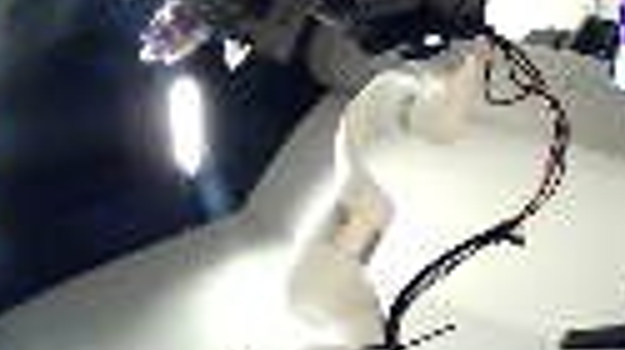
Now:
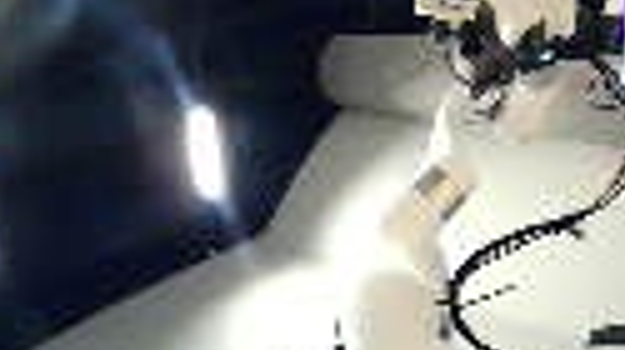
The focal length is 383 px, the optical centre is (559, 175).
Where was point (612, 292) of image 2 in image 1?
[585, 293]
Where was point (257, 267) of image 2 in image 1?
[231, 244]
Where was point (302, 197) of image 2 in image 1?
[282, 176]
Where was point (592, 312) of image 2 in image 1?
[564, 312]
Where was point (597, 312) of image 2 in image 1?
[568, 313]
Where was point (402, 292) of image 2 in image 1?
moved
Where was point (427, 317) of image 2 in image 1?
moved
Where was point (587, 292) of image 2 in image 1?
[562, 294]
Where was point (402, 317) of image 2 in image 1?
moved
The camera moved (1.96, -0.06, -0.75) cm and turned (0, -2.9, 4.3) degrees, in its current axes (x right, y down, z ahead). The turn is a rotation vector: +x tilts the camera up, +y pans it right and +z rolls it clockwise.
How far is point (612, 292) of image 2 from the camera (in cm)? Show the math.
In image 1: (585, 293)
Lens distortion: small
Corrected for the turn = (585, 293) rotated by (0, 2.9, -4.3) degrees = (613, 291)
Parallax in x = 613 − 612 = 1 px, too small to triangulate
Estimated depth ≈ 233.2 cm
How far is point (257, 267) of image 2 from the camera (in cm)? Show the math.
In image 1: (231, 244)
Lens distortion: too large to triangulate
Estimated depth ≈ 244.8 cm
